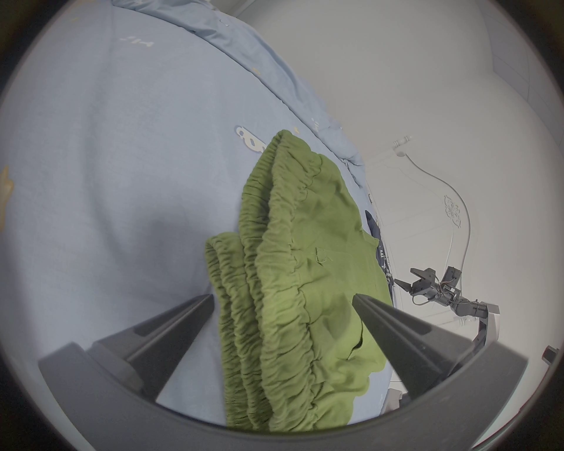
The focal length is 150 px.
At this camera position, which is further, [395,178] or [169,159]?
[395,178]

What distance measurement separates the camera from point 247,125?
0.549ft

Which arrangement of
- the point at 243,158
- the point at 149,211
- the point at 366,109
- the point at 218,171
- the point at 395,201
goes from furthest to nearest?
the point at 366,109
the point at 395,201
the point at 243,158
the point at 218,171
the point at 149,211

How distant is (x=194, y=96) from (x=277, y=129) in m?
0.14

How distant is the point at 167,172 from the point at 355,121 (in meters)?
1.81

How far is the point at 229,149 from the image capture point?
13.0cm

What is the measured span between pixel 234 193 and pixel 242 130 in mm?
92

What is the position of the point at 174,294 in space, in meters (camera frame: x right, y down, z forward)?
(-0.055, 0.036, 0.063)

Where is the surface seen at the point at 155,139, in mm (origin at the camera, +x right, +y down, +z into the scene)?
(-86, -58, 76)

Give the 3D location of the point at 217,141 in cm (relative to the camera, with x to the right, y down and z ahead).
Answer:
(-5.8, -7.6, 12.2)

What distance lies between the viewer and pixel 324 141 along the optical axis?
493 mm

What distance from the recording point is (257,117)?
197mm

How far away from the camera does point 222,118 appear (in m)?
0.14

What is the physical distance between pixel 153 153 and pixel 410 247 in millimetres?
1203

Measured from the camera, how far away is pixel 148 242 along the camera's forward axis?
62 millimetres

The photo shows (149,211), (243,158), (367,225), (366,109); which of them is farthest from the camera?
(366,109)

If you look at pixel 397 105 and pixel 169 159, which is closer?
pixel 169 159

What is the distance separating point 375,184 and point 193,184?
1326 millimetres

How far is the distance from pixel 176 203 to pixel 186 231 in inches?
0.71

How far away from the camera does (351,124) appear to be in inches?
52.18

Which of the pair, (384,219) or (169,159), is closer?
(169,159)

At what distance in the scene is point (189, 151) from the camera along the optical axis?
3.79 inches

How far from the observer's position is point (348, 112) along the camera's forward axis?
1257 millimetres
